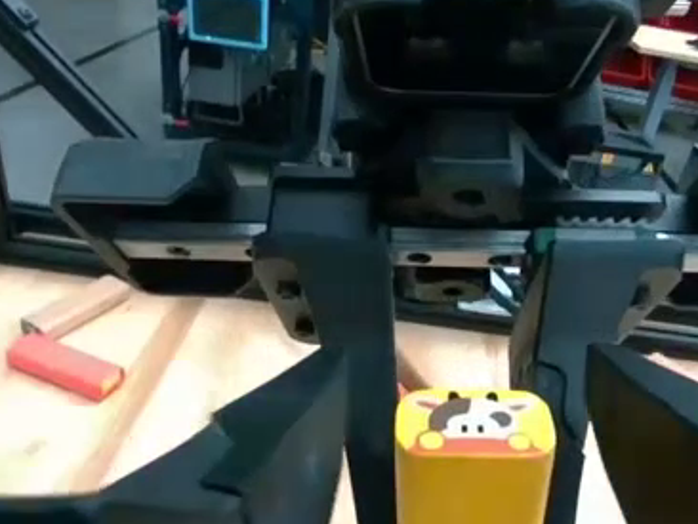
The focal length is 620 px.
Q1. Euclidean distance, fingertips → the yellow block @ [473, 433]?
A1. Approx. 14 millimeters

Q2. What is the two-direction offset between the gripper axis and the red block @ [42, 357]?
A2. Left: 252 millimeters; down: 144 millimeters

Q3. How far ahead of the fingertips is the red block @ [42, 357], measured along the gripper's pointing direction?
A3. Approx. 260 millimeters

